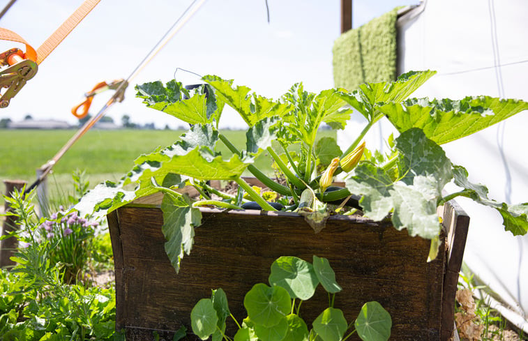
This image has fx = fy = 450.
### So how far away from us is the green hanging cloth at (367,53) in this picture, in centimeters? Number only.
171

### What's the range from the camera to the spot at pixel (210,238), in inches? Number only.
20

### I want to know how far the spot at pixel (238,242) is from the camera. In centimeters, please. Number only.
50

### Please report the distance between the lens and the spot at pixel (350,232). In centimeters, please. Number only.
48

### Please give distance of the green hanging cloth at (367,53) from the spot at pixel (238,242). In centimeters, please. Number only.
138

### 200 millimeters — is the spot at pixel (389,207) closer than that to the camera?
no

